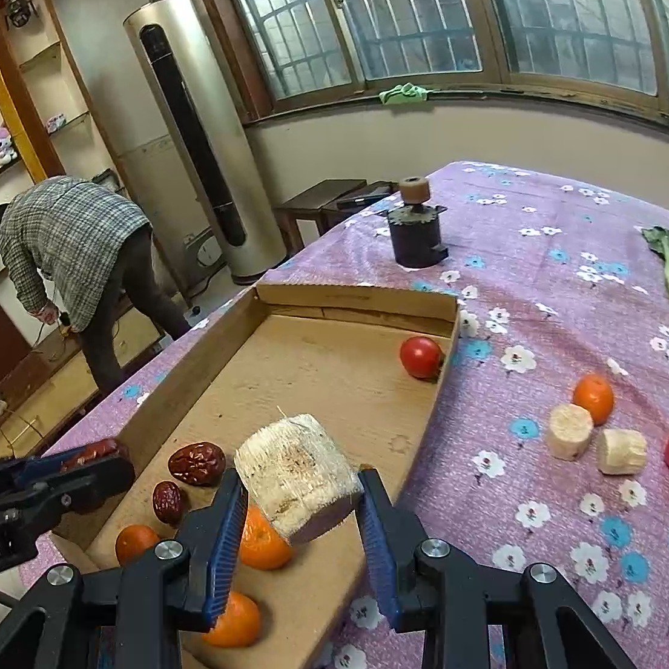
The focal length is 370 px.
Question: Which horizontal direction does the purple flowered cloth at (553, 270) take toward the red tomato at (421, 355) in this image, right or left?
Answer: left

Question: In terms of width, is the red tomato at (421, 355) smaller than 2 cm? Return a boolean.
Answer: False

